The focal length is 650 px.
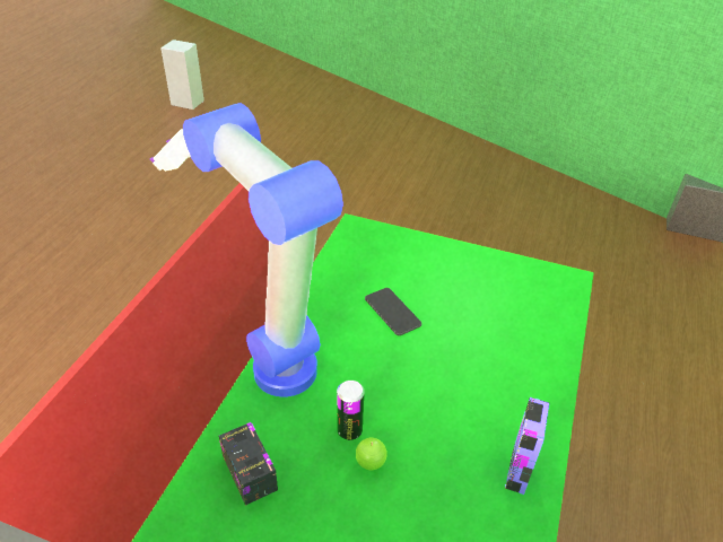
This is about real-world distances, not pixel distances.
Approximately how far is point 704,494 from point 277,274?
68.82 inches

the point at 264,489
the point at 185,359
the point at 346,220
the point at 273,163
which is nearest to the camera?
the point at 273,163

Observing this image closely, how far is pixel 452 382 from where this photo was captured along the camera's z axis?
1.458 m

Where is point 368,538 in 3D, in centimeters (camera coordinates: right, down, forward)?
(1.3, 48.4, 118.1)

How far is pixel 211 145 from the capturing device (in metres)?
1.251

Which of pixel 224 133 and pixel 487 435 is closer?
pixel 224 133

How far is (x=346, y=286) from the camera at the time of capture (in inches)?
66.40

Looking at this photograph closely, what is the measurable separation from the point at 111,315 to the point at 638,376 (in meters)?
2.107

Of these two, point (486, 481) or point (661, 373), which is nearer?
point (486, 481)

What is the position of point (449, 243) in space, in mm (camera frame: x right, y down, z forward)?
(246, -78, 1832)

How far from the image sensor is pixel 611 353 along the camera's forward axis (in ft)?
8.484

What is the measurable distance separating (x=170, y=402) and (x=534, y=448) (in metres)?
0.980

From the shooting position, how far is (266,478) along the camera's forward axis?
1.200m

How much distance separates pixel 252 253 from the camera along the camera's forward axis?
77.89 inches

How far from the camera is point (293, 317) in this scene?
4.167 feet

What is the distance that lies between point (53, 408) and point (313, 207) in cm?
66.9

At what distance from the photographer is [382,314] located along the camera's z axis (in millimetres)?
1601
